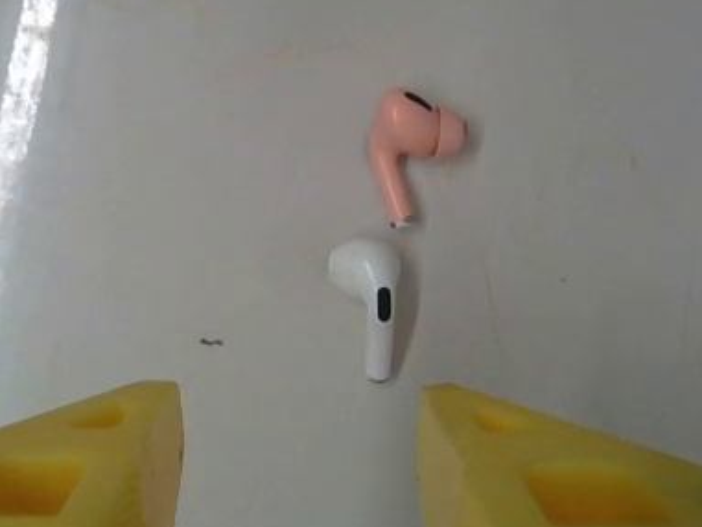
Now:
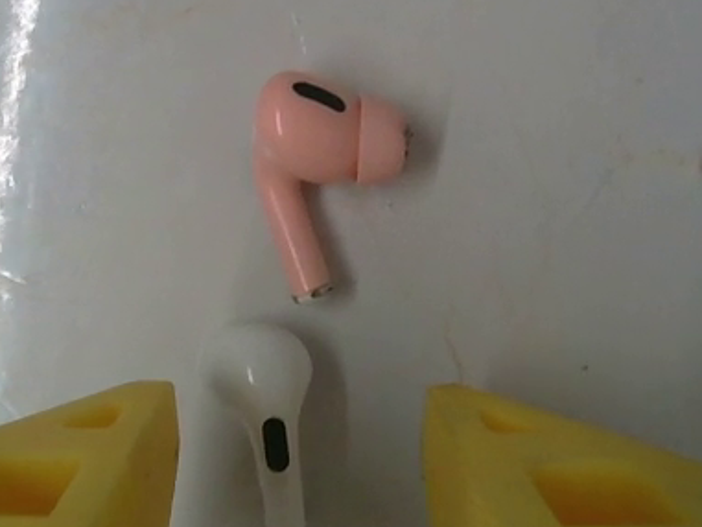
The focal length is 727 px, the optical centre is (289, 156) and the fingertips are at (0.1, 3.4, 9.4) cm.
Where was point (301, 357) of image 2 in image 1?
[394, 258]
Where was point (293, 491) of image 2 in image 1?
[387, 340]
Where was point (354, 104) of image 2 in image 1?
[436, 108]
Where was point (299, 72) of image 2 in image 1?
[404, 88]
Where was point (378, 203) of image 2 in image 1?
[442, 171]
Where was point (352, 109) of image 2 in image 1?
[435, 111]
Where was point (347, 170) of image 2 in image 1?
[432, 146]
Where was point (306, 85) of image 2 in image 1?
[411, 94]
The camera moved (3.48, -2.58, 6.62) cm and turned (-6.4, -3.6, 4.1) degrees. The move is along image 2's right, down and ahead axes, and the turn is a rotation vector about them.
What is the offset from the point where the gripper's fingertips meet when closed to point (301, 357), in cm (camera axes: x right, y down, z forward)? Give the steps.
In image 1: (394, 258)
Lens distortion: small
With the camera's turn undone = (394, 258) rotated by (6.4, 3.6, -4.1) degrees = (444, 167)
Shift in y = 167 - 357 = -190 px
Pixels from centre = 167 - 156 = 11 px
Depth = (focal length · move down - pixels from centre · move ahead) / shift = (727 · (-2.58) - 11 · 6.62) / (-190) = (-1875.66 - 72.82) / (-190) = -1948.48 / (-190) = 10.3 cm
Right of the camera = (x - centre x) · depth / focal length = (301 - 289) · 10.3 / 727 = 0.2 cm
Down from the camera = (y - centre y) · depth / focal length = (357 - 156) · 10.3 / 727 = 2.8 cm
From the fingertips = (right, down, depth) - fingertips = (0.2, 2.8, 10.3) - (0.1, 3.4, 9.4) = (0.1, -0.6, 0.9) cm
Between the fingers? maybe
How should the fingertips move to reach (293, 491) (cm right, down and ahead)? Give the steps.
In image 1: (387, 340)
Lens distortion: small
With the camera's turn undone = (387, 340) rotated by (6.4, 3.6, -4.1) degrees = (441, 248)
Shift in y = 248 - 491 = -243 px
Pixels from centre = 248 - 156 = 92 px
Depth = (focal length · move down - pixels from centre · move ahead) / shift = (727 · (-2.58) - 92 · 6.62) / (-243) = (-1875.66 - 609.04) / (-243) = -2484.7 / (-243) = 10.2 cm
Right of the camera = (x - centre x) · depth / focal length = (293 - 289) · 10.2 / 727 = 0.1 cm
Down from the camera = (y - centre y) · depth / focal length = (491 - 156) · 10.2 / 727 = 4.7 cm
From the fingertips = (right, down, depth) - fingertips = (0.1, 4.7, 10.2) - (0.1, 3.4, 9.4) = (0.0, 1.3, 0.8) cm
Between the fingers? maybe
